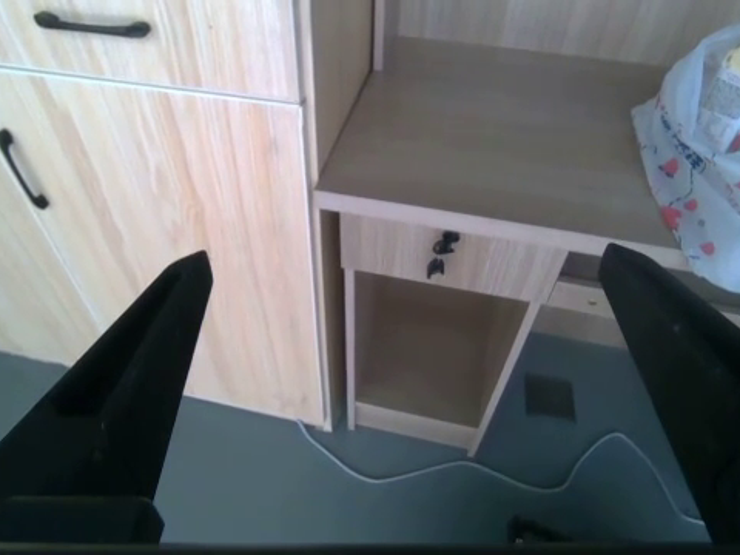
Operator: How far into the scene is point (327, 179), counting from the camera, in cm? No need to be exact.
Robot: 59 cm
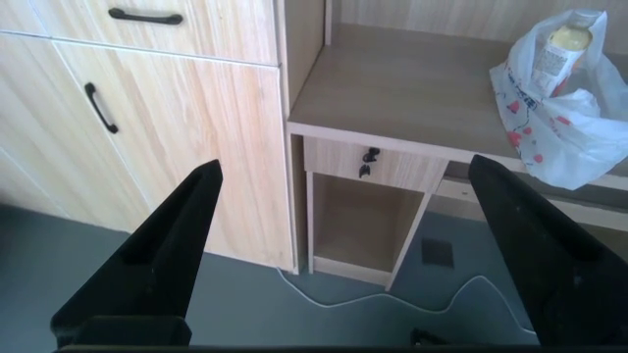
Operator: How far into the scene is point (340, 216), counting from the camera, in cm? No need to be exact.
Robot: 105 cm
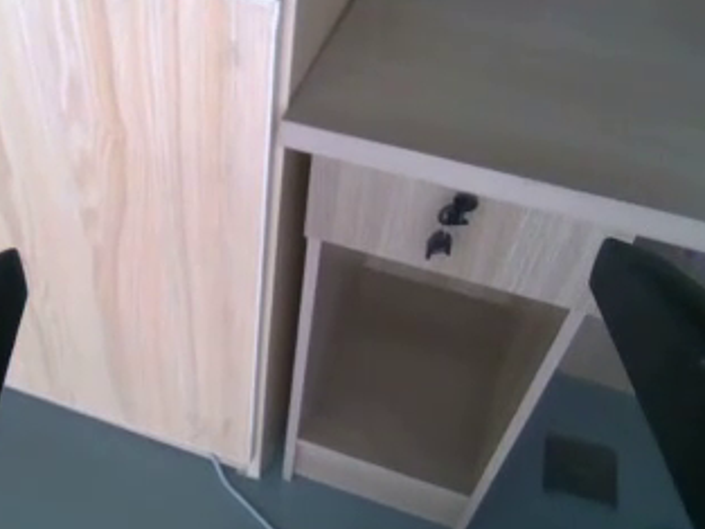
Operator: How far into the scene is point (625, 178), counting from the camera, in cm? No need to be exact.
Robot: 62 cm
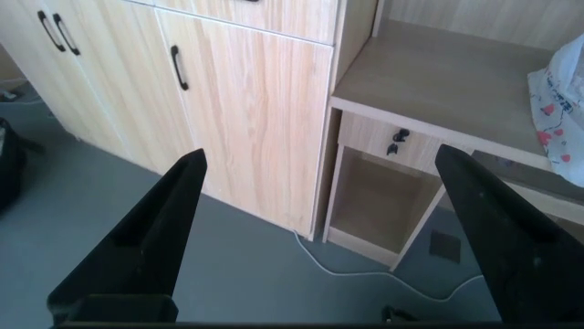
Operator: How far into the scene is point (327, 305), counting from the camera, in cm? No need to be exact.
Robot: 93 cm
